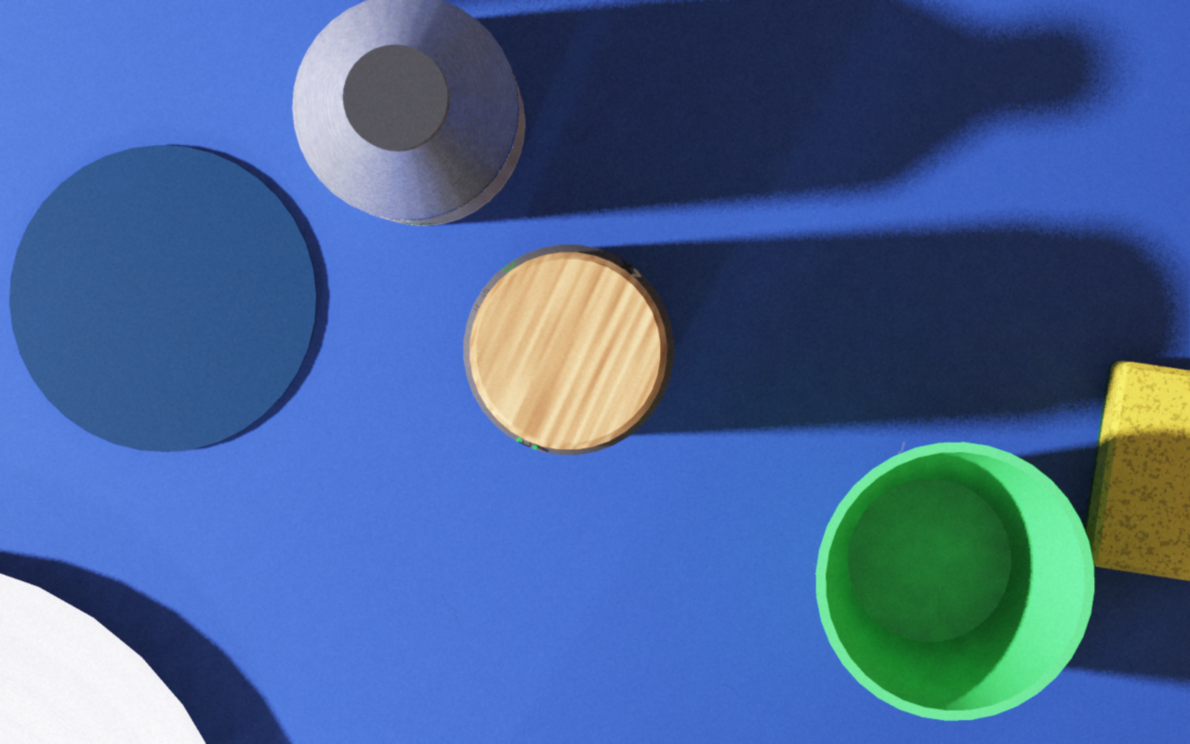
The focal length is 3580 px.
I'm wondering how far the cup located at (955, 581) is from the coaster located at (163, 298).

28 centimeters

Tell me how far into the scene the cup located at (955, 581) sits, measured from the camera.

120 centimeters

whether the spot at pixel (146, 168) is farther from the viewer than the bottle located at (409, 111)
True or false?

true

